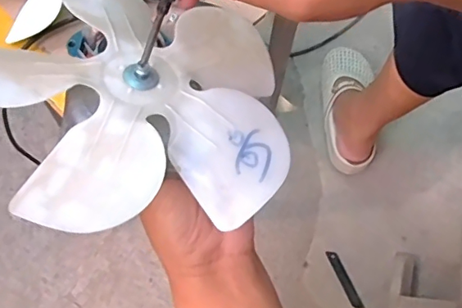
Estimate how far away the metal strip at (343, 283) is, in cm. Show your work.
Edges: (329, 251), (359, 307)
True size ≈ 11.0 cm
Size in the image = √((359 − 329)² + (307 − 251)²) = 64 px
Focal length ≈ 500 px
Depth = focal length × true size / size in the image = 500 × 11.0 / 64 = 85.9 cm
